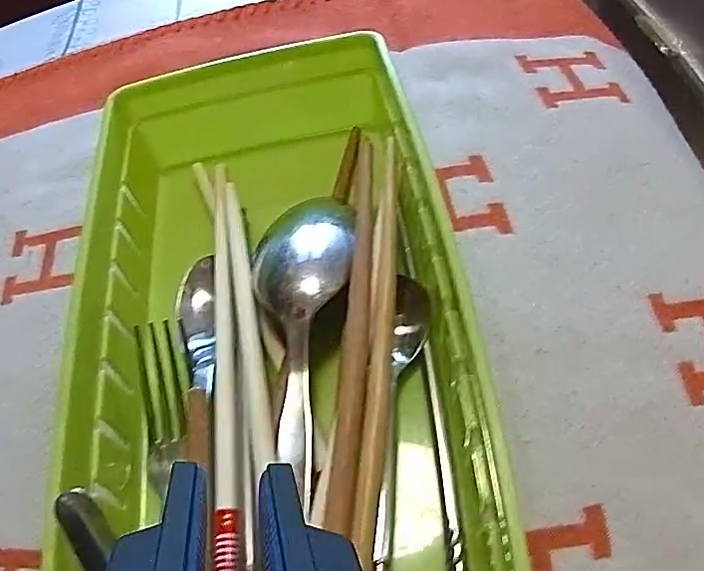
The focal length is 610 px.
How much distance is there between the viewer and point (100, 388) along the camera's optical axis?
0.173 metres

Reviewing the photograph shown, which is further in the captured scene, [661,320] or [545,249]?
[545,249]

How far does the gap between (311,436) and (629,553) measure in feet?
0.342

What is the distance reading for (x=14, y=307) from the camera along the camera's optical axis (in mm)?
236

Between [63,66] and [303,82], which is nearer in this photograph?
[303,82]

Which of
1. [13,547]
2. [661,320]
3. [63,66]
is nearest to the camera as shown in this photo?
[13,547]

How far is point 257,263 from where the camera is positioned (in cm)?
21.2

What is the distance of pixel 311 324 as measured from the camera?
193 mm

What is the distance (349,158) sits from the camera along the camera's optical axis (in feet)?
0.833

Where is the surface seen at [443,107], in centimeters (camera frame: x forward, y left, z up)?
(27.4, -4.5, 8.2)

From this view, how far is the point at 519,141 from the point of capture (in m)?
0.256

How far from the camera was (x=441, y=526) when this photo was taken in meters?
0.167

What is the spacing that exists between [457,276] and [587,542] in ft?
0.288

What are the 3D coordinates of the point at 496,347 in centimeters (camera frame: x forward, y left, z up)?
(20.1, -4.9, -2.0)

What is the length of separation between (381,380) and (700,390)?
4.48 inches

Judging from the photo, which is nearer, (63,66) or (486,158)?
(486,158)

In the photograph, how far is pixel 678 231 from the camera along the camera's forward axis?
221 mm

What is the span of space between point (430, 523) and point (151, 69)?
0.288 m

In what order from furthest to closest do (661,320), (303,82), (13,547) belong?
(303,82) → (661,320) → (13,547)

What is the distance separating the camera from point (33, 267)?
248 mm

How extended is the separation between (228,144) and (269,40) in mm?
99

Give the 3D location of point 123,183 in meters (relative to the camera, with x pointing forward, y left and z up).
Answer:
(0.225, 0.088, 0.041)
